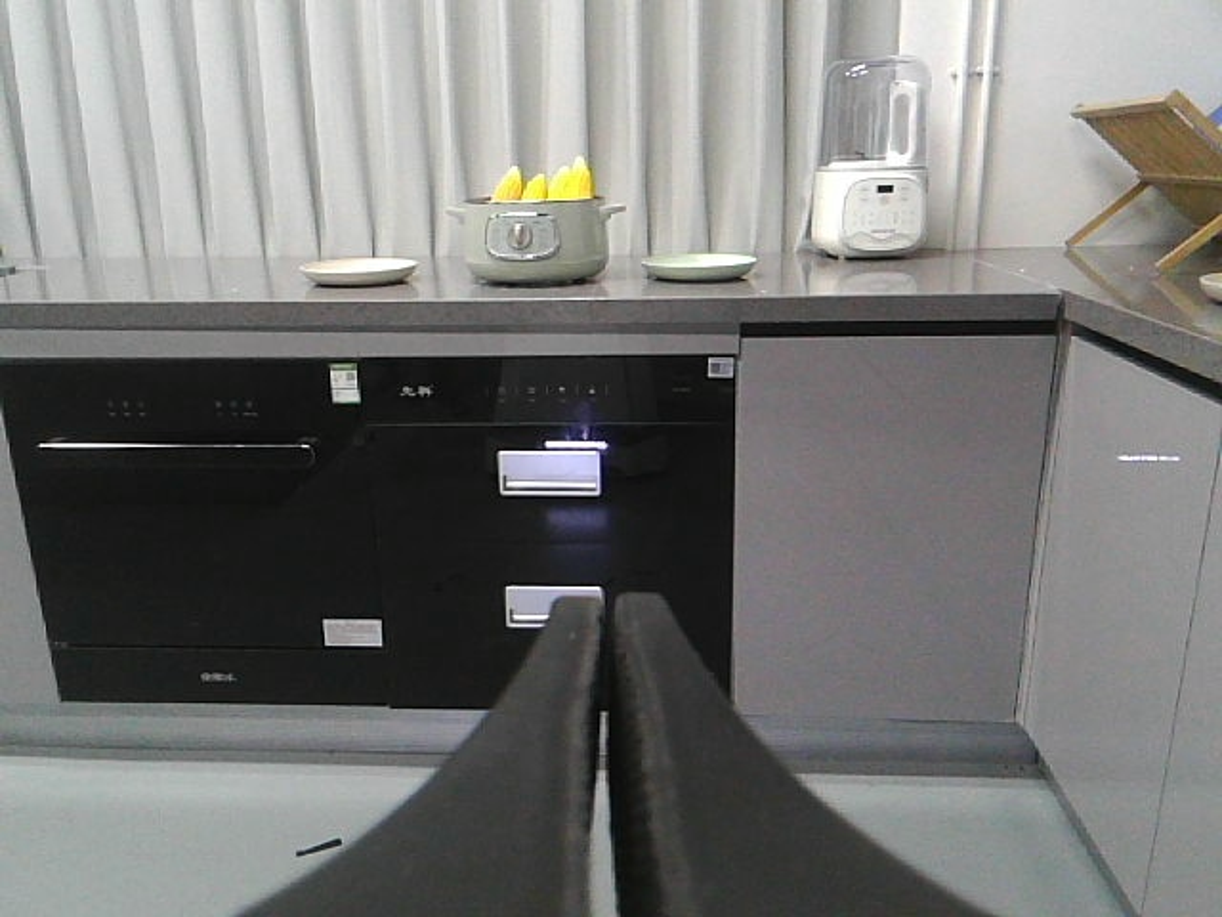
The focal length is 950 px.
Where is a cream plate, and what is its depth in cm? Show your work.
Location: (707, 266)
Endpoints: (644, 266), (753, 266)
Size in pixels = 753 − 644 = 109 px
Actual size ≈ 17.9 cm
Distance from the camera = focal length × actual size ÷ size in pixels = 950 × 17.9 ÷ 109 = 156.0 cm
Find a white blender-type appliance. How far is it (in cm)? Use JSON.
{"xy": [867, 214], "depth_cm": 175.0}
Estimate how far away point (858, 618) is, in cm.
153.5
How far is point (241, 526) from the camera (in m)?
1.584
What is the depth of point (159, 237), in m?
2.108
